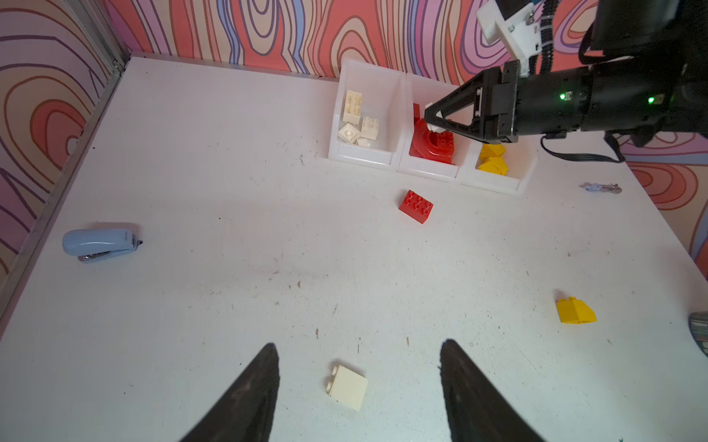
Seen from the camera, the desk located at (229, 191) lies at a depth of 0.383 meters.
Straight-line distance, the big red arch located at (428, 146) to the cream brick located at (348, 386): 0.370 meters.
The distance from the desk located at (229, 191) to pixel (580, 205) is 0.674 meters.
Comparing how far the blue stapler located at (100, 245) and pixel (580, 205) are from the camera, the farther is pixel (580, 205).
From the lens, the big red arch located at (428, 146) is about 0.448 meters away.
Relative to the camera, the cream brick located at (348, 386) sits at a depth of 0.292 meters.
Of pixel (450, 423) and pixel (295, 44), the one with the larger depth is pixel (295, 44).
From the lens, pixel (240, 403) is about 0.070 meters away.
